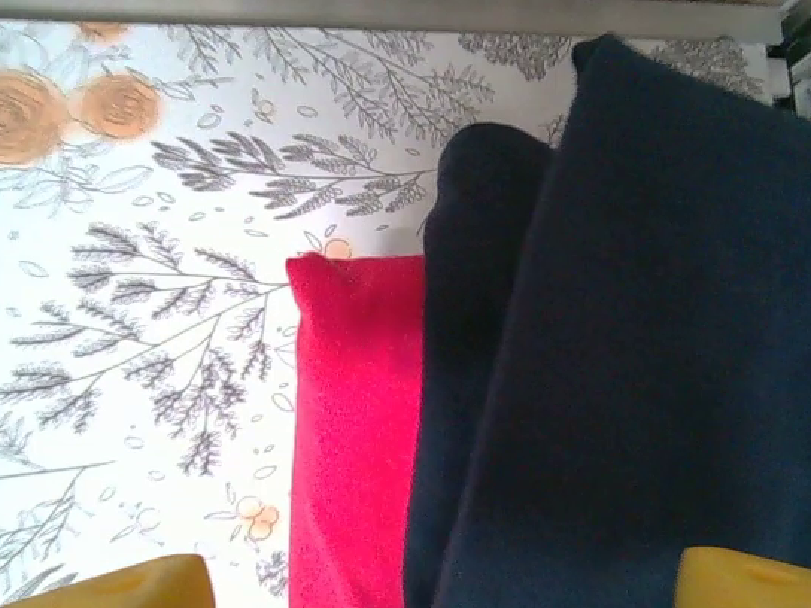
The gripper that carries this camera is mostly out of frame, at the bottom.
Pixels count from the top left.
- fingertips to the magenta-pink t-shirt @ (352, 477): 3 in.
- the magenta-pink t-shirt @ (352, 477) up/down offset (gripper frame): Down by 1 in.
